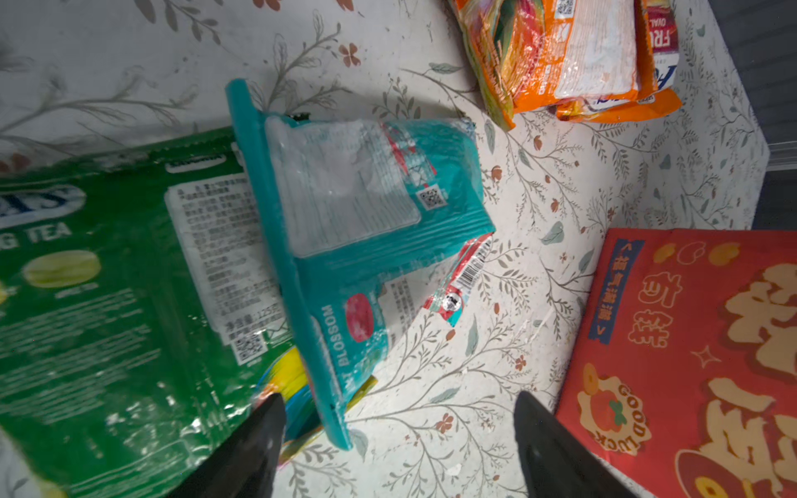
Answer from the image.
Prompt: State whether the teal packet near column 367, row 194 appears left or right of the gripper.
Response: left

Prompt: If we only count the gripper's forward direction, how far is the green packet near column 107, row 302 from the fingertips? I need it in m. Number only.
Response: 0.019

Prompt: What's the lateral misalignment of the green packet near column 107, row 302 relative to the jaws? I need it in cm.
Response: 10.1 to the left

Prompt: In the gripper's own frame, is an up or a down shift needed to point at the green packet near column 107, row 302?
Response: up

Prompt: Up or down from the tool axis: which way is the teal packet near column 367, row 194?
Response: up

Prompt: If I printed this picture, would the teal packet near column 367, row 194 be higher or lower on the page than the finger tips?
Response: higher

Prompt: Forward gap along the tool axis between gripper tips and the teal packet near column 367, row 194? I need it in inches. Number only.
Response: 2.6

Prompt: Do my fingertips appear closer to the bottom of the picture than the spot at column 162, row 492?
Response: no

